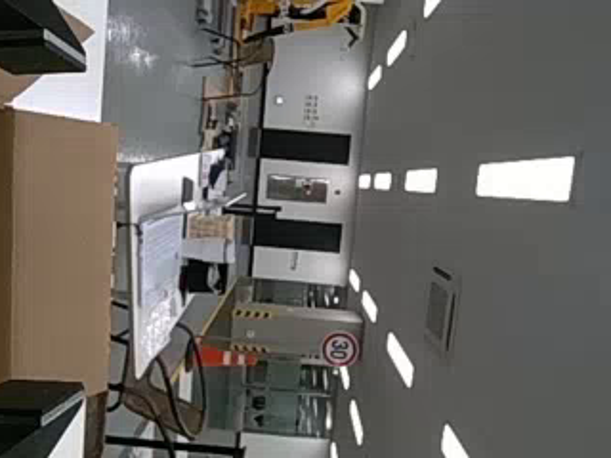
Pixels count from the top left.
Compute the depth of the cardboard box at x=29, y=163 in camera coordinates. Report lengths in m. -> Approx. 0.27 meters.
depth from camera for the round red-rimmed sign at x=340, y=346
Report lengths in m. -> Approx. 5.00 meters.
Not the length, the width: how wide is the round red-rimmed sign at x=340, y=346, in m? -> Approx. 0.42 meters.
